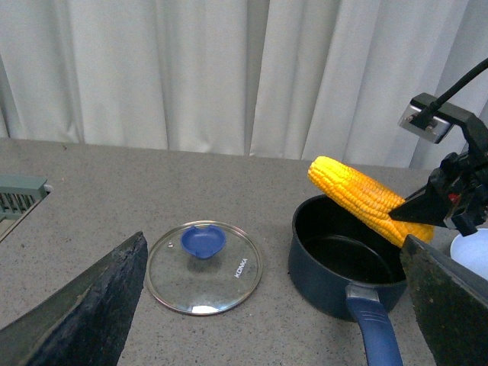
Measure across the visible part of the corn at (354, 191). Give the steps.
True span ≈ 15.6 cm
Endpoints: (313, 162), (427, 241)
Span in pixels = √((427 − 313)² + (241 − 162)²) = 139 px
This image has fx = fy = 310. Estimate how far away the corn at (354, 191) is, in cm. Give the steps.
Depth = focal length × true span ÷ span in pixels = 310 × 15.6 ÷ 139 = 34.8 cm
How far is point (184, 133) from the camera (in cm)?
71.5
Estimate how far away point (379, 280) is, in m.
0.431
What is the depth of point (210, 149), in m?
0.727
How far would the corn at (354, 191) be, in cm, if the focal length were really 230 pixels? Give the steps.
Depth = focal length × true span ÷ span in pixels = 230 × 15.6 ÷ 139 = 25.8 cm
